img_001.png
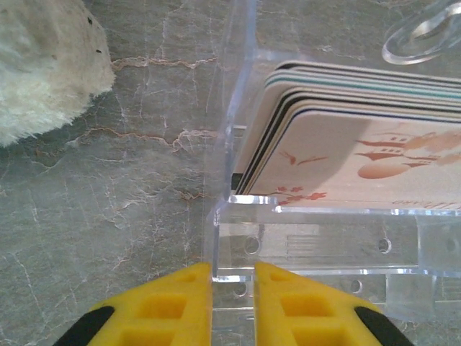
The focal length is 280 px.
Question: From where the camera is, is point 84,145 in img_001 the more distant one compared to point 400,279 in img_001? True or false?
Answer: False

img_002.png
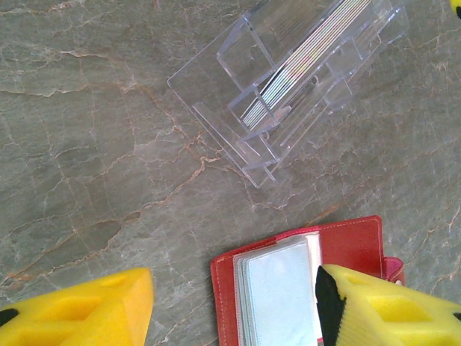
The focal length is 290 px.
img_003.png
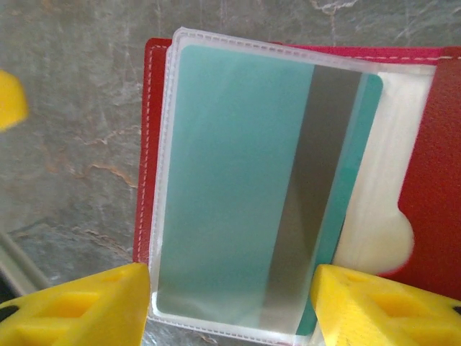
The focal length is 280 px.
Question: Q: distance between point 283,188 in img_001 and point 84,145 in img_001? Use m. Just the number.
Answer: 0.097

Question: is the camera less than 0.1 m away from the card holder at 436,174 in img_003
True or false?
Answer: True

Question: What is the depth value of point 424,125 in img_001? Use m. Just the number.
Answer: 0.065

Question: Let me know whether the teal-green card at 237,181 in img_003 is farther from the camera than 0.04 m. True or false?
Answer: True

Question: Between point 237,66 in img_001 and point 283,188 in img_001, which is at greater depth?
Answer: point 237,66 in img_001

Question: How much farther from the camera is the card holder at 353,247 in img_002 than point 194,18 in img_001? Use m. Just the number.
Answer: 0.108

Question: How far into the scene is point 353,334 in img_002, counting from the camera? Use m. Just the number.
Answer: 0.066

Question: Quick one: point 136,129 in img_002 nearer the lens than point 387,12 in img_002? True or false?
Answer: True

